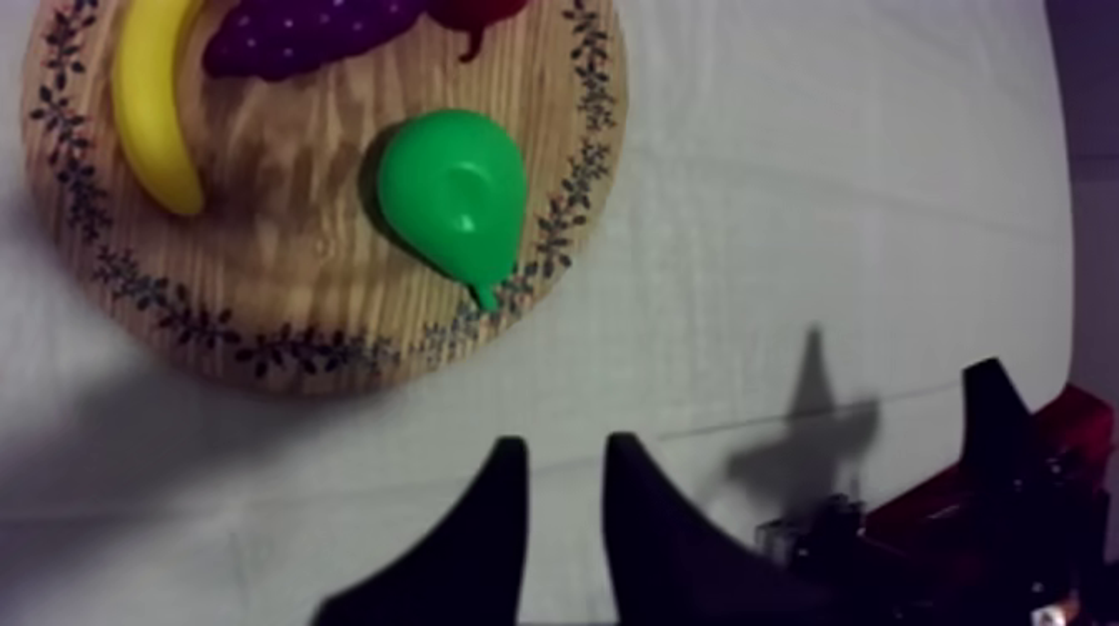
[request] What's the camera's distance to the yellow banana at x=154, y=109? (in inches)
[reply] Around 9.0 in.
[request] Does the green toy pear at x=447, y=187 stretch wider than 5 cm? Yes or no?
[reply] yes
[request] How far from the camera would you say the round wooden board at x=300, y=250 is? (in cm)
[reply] Its depth is about 29.6 cm.
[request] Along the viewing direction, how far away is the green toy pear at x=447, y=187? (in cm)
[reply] Estimated at 26.7 cm.
